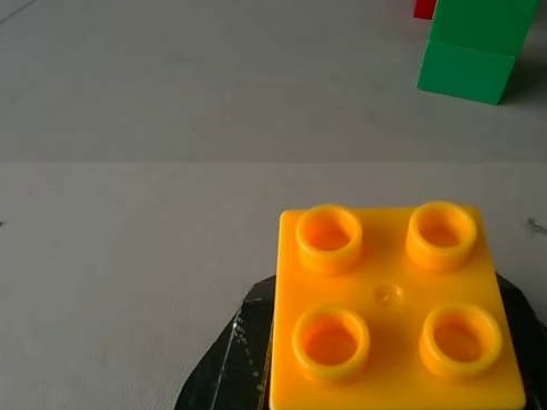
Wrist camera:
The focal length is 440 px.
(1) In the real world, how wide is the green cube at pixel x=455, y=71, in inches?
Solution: 0.7 inches or so.
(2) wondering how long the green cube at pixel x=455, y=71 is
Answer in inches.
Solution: Looks like 1.3 inches.
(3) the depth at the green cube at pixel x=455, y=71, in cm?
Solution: About 16.5 centimetres from the camera.
